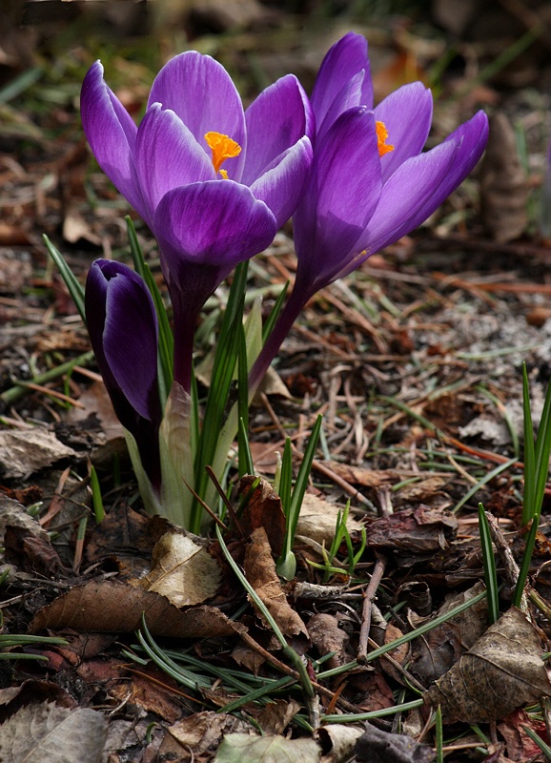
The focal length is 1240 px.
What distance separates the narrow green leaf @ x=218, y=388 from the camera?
343 mm
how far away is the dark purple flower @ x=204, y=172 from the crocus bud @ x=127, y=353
54 mm
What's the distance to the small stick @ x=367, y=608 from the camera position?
332 mm
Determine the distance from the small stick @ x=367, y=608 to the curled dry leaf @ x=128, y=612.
64 mm
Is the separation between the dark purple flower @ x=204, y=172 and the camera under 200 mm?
no
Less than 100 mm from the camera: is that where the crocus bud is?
no
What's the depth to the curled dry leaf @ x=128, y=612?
318 mm
